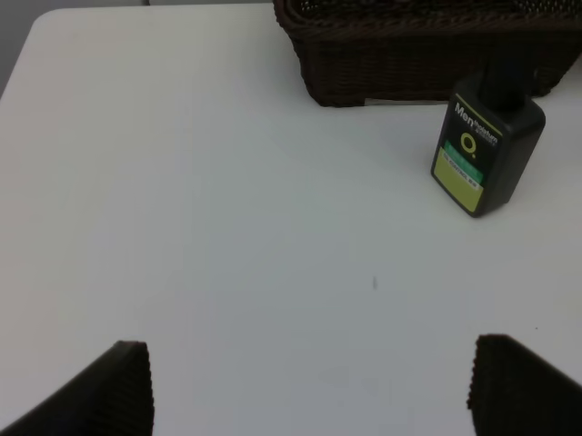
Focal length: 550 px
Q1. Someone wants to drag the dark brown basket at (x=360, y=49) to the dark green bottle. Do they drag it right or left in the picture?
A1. Right

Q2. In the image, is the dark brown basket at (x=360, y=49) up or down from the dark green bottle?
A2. Up

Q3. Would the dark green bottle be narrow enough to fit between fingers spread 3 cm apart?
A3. No

